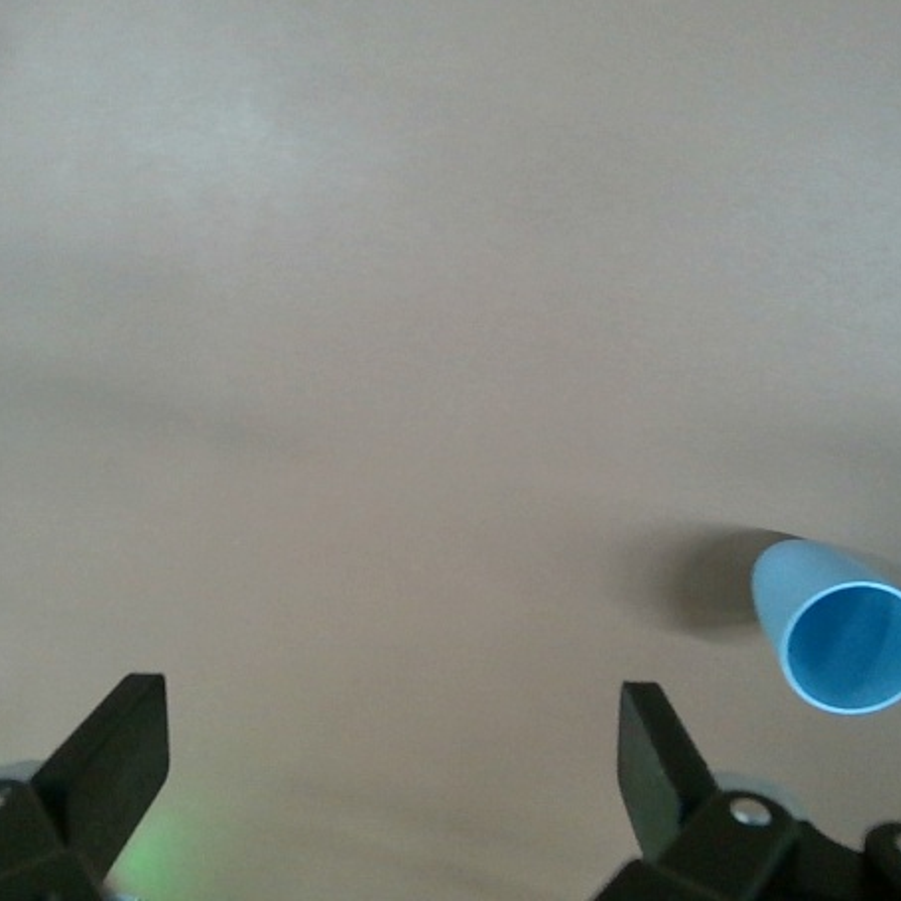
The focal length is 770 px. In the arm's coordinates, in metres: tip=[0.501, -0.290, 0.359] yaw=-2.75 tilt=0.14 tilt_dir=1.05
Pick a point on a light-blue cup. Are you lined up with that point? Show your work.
Light-blue cup: at (848, 634)
Where the gripper would land: (487, 431)
Error right in the picture ≈ 0.225 m
Error up in the picture ≈ -0.121 m
Picture right, in the arm's axes = (cos(yaw), sin(yaw)) = (cos(-2.75), sin(-2.75)) = (-0.924, -0.382)
Picture up, in the arm's axes = (-sin(yaw), cos(yaw)) = (0.382, -0.924)
Move = error right · picture right + error up · picture up = 0.225 · (-0.924, -0.382) + (-0.121) · (0.382, -0.924) = (-0.254, 0.026) m
Goal = tip + move = (0.501, -0.290) + (-0.254, 0.026) = (0.247, -0.264) m
Length of the move = √((-0.254)² + 0.026²) = 0.255 m
Lined up (within 0.02 m)? 0.255 ≥ 0.02, so no
